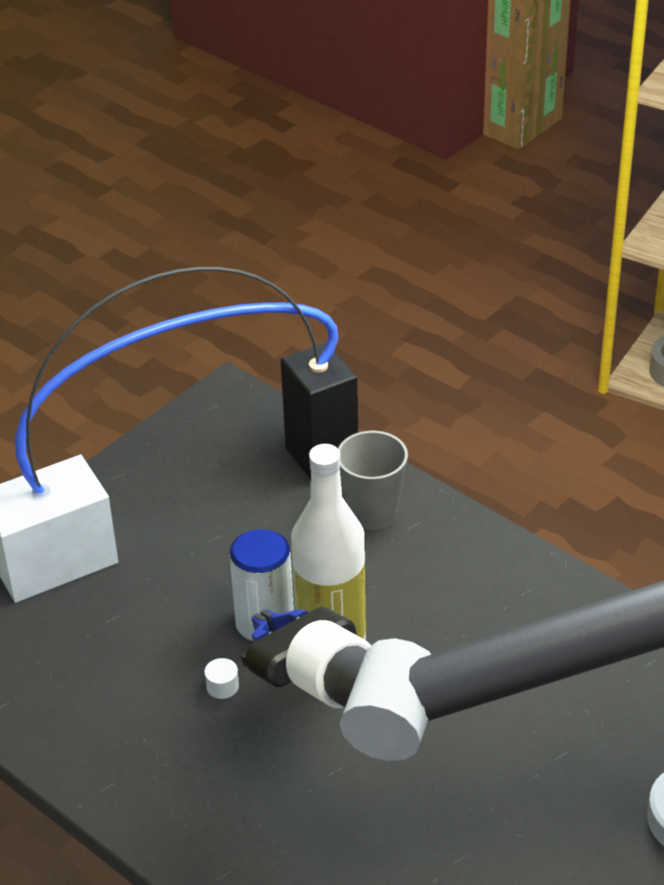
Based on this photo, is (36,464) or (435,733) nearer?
(435,733)

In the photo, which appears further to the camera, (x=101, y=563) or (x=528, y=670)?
(x=101, y=563)

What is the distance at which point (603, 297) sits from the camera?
11.962ft

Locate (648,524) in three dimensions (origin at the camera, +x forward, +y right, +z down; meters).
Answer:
(3.167, 0.553, 0.143)

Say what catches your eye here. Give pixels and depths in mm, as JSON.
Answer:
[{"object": "bottle", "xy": [328, 546], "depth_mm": 1862}, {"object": "cap", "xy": [221, 678], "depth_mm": 1962}]

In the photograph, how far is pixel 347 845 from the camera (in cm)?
183.0

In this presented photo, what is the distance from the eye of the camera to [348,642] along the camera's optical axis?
1.702 meters

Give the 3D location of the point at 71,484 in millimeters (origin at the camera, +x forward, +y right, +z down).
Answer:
(2072, -298, 48)

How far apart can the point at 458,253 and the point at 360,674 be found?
2.216 m

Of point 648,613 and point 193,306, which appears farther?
point 193,306

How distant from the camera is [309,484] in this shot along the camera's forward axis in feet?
7.297

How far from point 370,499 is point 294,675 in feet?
1.405

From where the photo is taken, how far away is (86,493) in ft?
6.762

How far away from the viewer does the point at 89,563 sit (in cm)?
210.7

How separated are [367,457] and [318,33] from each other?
2.140 metres

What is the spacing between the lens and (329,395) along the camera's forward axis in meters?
2.140

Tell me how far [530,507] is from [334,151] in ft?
3.949

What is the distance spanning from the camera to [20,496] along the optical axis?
2.059 m
